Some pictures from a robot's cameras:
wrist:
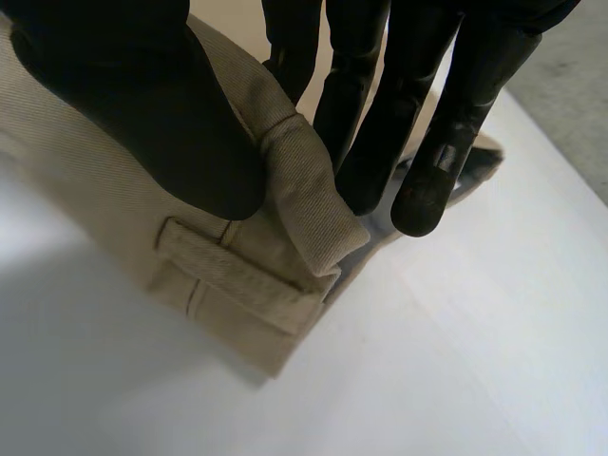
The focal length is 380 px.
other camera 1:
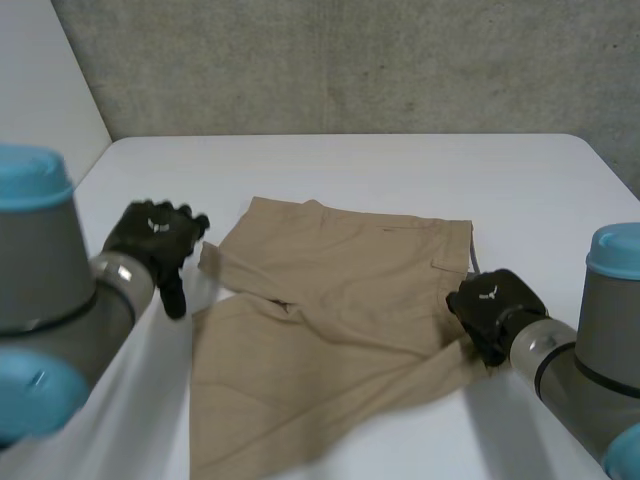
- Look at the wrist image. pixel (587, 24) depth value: 53.4 centimeters.
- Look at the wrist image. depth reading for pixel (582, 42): 54.3 centimeters.
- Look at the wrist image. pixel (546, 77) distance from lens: 58.4 centimeters.
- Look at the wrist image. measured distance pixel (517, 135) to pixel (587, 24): 18.2 centimeters.
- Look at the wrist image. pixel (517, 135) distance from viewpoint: 54.8 centimeters.
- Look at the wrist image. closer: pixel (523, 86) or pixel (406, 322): Pixel (406, 322).
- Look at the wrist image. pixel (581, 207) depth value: 53.4 centimeters.
